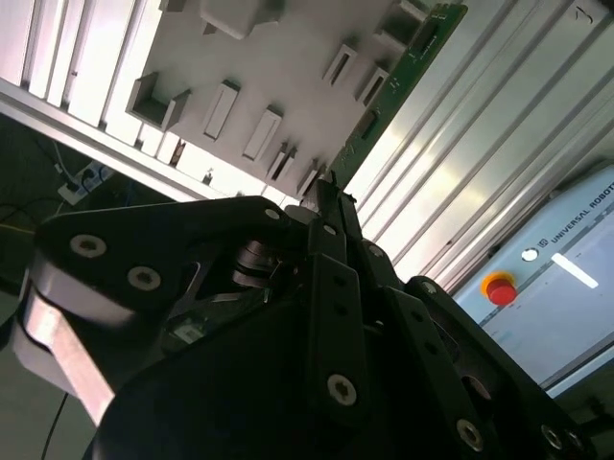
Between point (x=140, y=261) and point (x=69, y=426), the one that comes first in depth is point (x=140, y=261).
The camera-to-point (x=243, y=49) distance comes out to 342 mm.
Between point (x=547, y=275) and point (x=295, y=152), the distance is 312 mm.
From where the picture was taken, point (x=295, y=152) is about 381 mm away.
